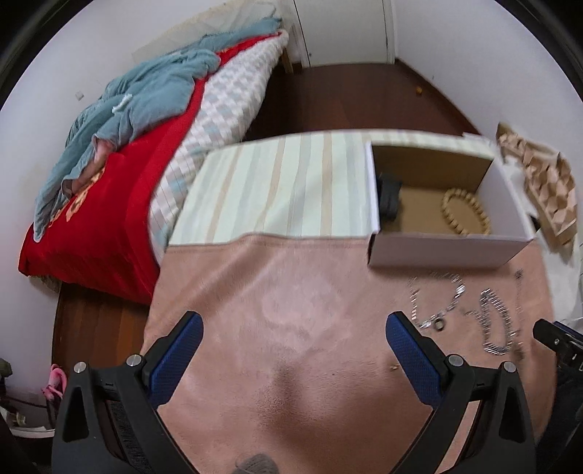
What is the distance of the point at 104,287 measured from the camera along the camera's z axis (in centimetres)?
47.8

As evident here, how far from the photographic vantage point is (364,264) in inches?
9.10

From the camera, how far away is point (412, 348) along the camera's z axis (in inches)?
3.03

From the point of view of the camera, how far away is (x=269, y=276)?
0.807 feet

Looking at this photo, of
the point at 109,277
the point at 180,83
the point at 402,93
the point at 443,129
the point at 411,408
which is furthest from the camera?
the point at 402,93

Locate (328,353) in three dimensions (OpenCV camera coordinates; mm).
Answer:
(34, 102, 196)

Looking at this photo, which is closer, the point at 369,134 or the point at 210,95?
the point at 369,134

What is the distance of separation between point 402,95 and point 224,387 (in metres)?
1.747

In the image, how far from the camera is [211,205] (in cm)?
32.1

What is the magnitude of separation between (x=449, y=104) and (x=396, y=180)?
1.455m

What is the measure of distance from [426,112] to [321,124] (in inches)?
27.59

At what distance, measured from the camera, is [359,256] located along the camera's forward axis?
236mm

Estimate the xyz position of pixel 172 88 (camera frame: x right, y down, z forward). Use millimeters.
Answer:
(-340, -448, 441)

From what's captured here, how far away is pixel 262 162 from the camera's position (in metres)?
0.345

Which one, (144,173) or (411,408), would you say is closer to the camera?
(411,408)

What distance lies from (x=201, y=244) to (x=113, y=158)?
476 mm

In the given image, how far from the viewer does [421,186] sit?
0.838 feet

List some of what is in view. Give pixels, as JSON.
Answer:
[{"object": "bead bracelet", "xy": [465, 211]}]
